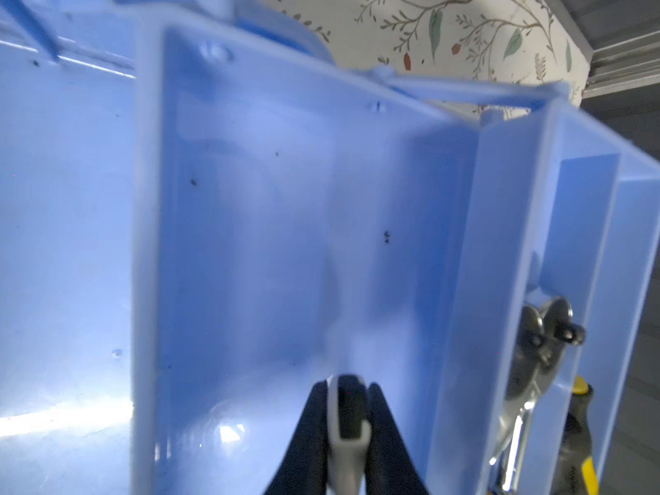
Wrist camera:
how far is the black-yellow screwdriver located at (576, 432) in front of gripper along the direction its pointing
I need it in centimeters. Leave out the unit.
1.6
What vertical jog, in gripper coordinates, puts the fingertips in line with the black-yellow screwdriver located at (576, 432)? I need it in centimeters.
4.7 down
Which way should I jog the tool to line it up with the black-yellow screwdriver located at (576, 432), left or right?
right
